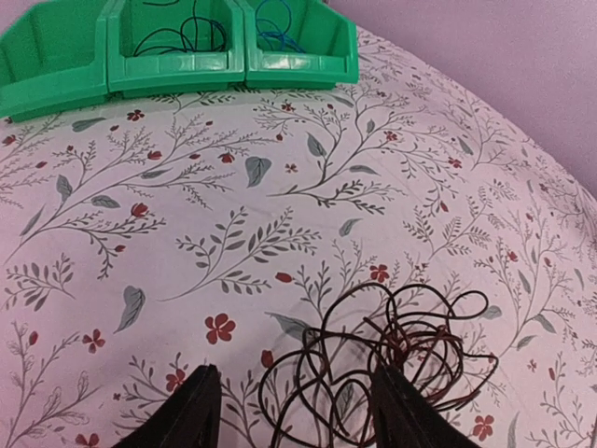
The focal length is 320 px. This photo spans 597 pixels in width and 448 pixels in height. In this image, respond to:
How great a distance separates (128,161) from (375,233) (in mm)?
188

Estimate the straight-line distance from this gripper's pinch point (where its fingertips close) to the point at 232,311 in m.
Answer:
0.08

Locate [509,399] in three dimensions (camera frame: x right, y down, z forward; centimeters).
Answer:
(14.1, 11.9, 15.4)

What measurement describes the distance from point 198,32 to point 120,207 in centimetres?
28.1

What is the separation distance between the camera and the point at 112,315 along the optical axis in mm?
145

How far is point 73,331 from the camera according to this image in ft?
0.44

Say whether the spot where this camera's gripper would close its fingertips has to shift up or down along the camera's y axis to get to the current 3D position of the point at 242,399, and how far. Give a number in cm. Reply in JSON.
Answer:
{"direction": "down", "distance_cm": 3.5}

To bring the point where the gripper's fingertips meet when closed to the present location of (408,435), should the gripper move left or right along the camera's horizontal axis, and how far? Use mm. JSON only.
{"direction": "right", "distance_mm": 29}

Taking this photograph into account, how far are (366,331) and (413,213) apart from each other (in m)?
0.11

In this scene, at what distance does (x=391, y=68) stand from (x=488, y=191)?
0.25 metres

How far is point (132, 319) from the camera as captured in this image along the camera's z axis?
147mm

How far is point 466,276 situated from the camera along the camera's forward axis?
0.690ft

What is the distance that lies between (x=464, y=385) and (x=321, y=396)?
0.09 meters

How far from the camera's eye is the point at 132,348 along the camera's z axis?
0.451 ft

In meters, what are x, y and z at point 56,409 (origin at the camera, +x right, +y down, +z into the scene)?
(-0.117, 0.093, 0.106)

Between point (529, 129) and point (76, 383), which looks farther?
point (529, 129)

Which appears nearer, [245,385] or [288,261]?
[245,385]

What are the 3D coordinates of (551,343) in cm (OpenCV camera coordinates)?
(20.8, 10.0, 18.6)

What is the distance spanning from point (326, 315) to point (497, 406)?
0.429ft

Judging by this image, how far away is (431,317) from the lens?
0.18 meters

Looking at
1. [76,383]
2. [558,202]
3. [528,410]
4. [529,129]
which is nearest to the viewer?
[76,383]

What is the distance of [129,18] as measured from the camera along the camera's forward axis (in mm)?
275

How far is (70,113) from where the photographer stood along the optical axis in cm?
23.3

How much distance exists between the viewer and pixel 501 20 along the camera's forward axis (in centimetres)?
40.0

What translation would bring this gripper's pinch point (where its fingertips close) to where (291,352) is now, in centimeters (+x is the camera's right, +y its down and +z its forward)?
(-0.2, 1.7, 6.2)

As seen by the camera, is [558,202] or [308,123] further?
[558,202]

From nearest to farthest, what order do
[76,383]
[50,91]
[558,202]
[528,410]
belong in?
[76,383] < [528,410] < [50,91] < [558,202]
